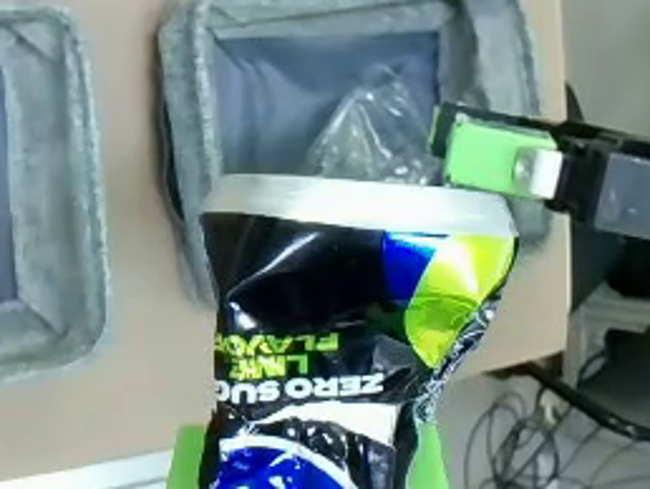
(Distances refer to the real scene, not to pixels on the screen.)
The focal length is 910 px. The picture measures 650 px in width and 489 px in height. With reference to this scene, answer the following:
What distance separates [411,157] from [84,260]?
0.291 metres

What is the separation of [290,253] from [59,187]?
474 millimetres

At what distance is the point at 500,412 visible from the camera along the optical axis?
6.859ft

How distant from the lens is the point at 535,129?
1.075 ft

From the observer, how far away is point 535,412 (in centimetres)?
213.8

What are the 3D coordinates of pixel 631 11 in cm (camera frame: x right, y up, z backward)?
(81.0, 60.7, -226.3)

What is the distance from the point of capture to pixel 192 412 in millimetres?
657

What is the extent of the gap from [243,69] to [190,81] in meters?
0.072

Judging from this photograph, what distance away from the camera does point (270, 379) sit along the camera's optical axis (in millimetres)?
123

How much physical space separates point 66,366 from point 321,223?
443 millimetres

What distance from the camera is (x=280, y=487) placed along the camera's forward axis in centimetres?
12.2

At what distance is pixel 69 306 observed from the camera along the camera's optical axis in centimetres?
57.3

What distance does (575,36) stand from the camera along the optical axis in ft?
7.063

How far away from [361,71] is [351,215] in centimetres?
60.5

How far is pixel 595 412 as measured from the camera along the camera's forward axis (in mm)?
1284

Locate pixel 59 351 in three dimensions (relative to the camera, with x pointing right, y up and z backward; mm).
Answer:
(-164, -67, -549)

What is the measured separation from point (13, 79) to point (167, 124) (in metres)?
0.112

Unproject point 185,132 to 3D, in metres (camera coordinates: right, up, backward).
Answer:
(-0.092, 0.075, -0.600)
